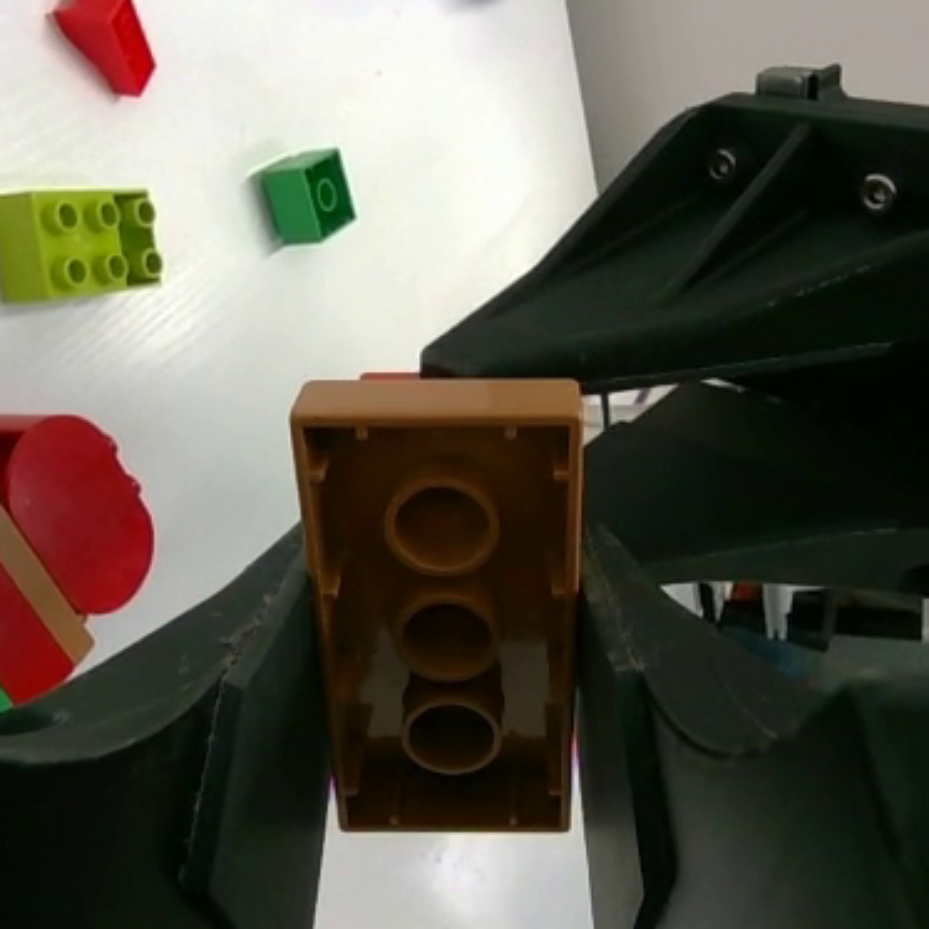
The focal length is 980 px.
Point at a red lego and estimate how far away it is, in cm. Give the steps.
Position in the image: (100, 23)
Endpoints: (87, 56), (135, 13)
Span in pixels = sqrt((135 - 87)^2 + (56 - 13)^2) = 64 px
True span: about 2.1 cm
Distance from the camera = focal length * true span / span in pixels = 980 * 2.1 / 64 = 32.2 cm
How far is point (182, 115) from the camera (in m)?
0.36
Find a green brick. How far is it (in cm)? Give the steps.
Position in the image: (60, 242)
Endpoints: (69, 191), (80, 297)
Span in pixels = sqrt((80 - 69)^2 + (297 - 191)^2) = 107 px
True span: about 3.1 cm
Distance from the camera = focal length * true span / span in pixels = 980 * 3.1 / 107 = 28.4 cm
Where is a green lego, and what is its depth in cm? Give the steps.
Position in the image: (304, 190)
Endpoints: (296, 158), (323, 240)
Span in pixels = sqrt((323 - 296)^2 + (240 - 158)^2) = 86 px
True span: about 3.6 cm
Distance from the camera = focal length * true span / span in pixels = 980 * 3.6 / 86 = 41.0 cm
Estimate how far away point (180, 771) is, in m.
0.07
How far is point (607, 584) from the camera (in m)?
0.11
